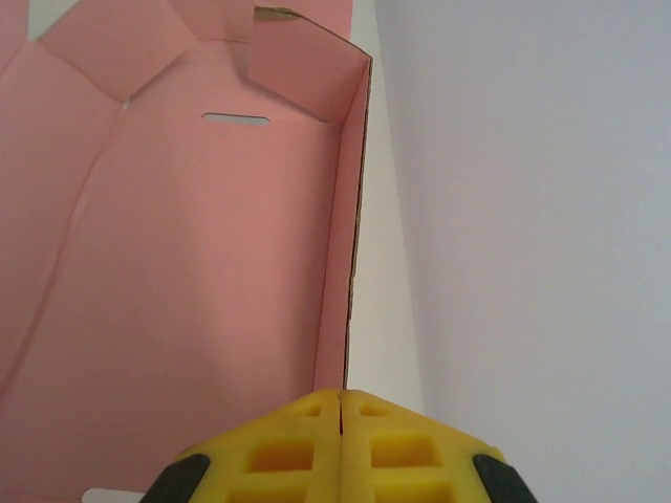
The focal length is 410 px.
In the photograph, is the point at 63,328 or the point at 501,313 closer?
the point at 63,328

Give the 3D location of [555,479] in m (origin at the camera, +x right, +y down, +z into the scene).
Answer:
(0.271, 0.284, 0.503)

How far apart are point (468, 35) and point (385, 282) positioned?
0.342m

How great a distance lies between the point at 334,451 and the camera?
0.213 feet

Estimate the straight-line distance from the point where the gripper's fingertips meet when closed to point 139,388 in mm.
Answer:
111

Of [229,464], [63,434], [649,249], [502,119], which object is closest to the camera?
[229,464]

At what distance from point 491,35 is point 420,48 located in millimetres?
91

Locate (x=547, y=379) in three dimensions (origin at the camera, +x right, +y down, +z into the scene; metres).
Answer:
(0.260, 0.159, 0.501)

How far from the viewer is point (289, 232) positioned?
0.199 metres

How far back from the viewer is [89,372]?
164 mm

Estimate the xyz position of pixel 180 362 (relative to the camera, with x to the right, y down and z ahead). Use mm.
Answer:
(-66, 47, 173)

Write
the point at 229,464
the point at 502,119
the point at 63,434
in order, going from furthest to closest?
1. the point at 502,119
2. the point at 63,434
3. the point at 229,464

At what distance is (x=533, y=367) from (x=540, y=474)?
0.137m

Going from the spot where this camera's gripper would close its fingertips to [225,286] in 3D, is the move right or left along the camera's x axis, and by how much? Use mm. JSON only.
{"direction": "left", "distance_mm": 52}

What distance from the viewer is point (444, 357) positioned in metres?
0.560

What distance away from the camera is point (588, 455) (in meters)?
0.484

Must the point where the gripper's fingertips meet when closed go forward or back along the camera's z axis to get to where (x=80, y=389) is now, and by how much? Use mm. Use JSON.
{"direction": "forward", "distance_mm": 68}

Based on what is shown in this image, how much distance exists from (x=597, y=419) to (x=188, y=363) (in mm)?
503

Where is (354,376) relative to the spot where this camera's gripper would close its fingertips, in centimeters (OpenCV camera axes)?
(1.4, 7.4, 26.4)

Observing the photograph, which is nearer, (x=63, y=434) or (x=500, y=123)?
(x=63, y=434)

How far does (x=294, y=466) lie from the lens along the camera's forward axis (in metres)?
0.073

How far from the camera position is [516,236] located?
0.509 meters

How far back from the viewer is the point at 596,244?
1.538 feet

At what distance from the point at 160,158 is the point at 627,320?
50.4 cm

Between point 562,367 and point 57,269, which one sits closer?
point 57,269

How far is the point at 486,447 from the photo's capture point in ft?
0.218

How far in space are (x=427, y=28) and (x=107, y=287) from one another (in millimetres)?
535
